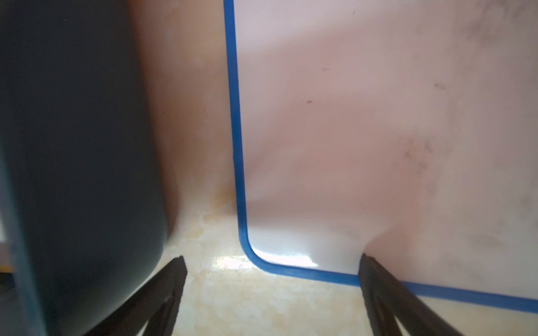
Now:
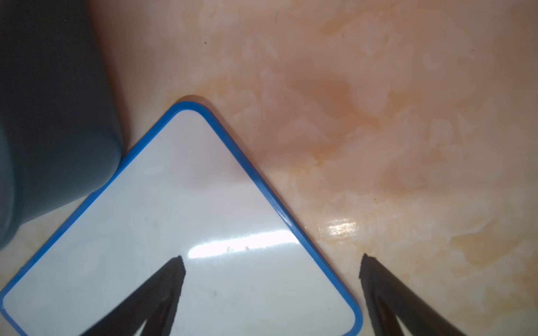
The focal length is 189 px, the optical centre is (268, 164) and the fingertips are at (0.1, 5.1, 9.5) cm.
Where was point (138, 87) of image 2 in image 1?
[187, 176]
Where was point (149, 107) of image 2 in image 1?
[197, 199]
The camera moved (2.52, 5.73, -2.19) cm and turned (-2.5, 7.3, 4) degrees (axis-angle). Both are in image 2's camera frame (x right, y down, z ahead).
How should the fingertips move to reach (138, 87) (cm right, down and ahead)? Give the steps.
Same point in image 1: (187, 176)
Lens distortion: small
With the camera's turn undone = (187, 176) rotated by (2.5, -7.3, -4) degrees = (158, 175)
Parallax in y = 175 − 87 = 88 px
Pixels from centre = 175 − 164 = 11 px
Depth = (focal length × move down − pixels from centre × move ahead) / parallax = (189 × 5.73 − 11 × (-2.19)) / 88 = (1082.97 − (-24.09)) / 88 = 1107.06 / 88 = 12.6 cm
Right of the camera ≈ -8.7 cm
Down from the camera ≈ -4.8 cm
From the fingertips = (right, down, depth) − fingertips = (-8.7, -4.8, 12.6) − (0.1, 5.1, 9.5) = (-8.8, -9.9, 3.1) cm
Between the fingers? no
